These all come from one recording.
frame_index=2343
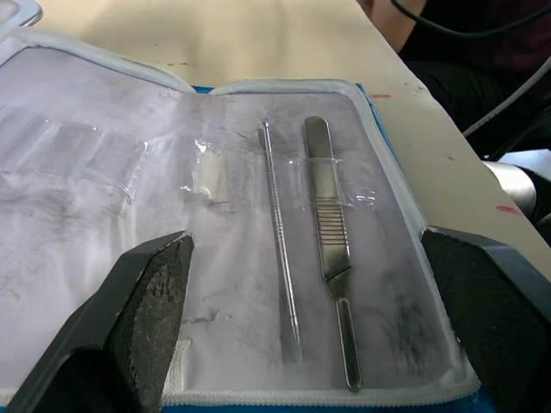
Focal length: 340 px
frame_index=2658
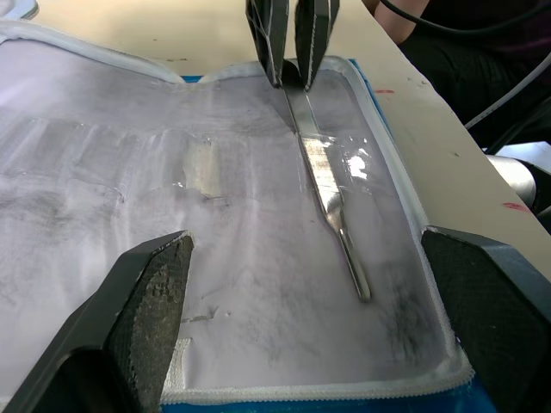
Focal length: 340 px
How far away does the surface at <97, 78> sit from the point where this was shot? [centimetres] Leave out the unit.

17.1

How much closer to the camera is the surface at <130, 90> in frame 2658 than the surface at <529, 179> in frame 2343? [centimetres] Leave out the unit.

12.7

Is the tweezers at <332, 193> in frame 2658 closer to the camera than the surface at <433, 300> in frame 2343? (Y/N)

N

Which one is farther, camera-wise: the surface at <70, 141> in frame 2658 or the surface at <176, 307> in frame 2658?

surface at <70, 141> in frame 2658

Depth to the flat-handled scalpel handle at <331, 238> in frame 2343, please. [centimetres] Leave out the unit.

11.0

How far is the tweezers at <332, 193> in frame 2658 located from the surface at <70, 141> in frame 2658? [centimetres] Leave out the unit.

10.6

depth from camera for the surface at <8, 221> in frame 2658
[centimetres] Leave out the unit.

10.6

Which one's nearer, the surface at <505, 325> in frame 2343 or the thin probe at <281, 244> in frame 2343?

surface at <505, 325> in frame 2343

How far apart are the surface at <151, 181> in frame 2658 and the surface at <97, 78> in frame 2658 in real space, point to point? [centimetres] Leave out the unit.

8.8

